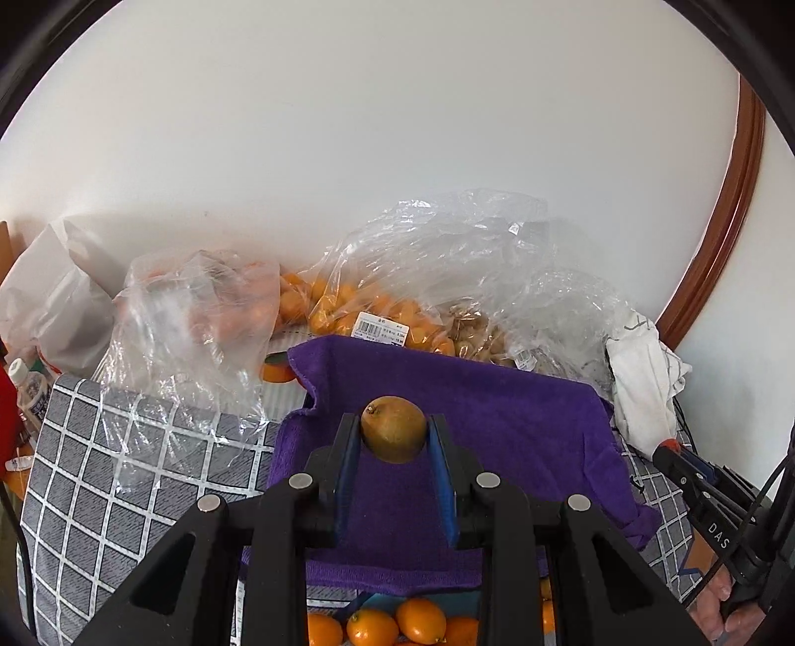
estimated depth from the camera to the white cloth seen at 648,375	0.310 m.
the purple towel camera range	0.296 m.
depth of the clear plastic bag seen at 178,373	0.218 m.
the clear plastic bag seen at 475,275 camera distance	0.362 m.
